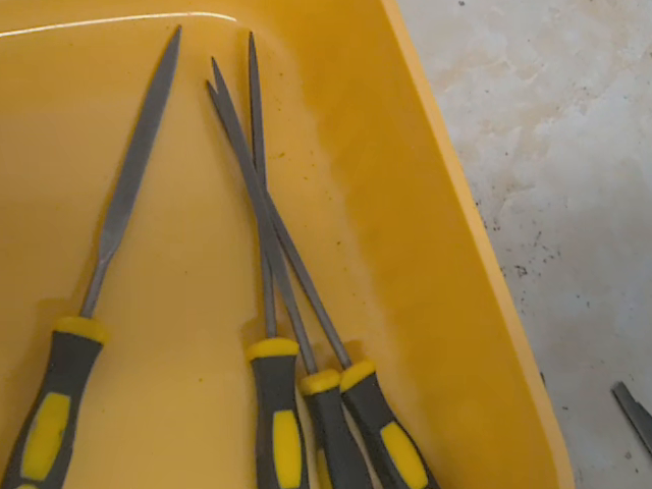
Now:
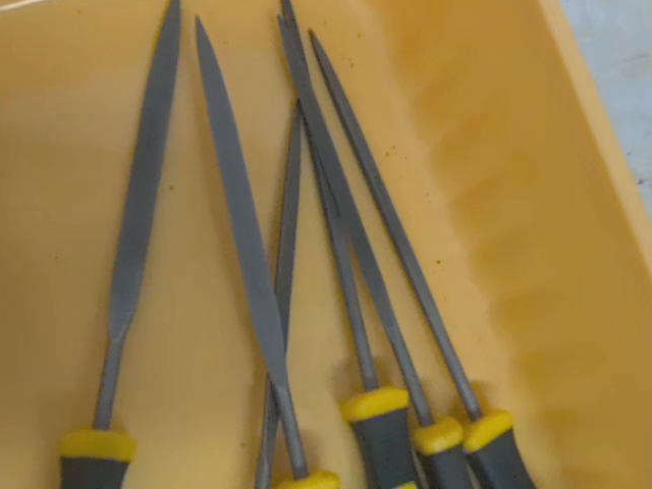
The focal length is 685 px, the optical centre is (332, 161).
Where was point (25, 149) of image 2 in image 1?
out of view
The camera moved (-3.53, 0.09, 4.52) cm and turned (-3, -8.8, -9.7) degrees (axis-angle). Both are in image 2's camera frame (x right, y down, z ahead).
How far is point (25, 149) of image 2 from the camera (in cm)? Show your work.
Match in image 1: out of view, so can't triangulate
Estimated depth ≈ 17.3 cm
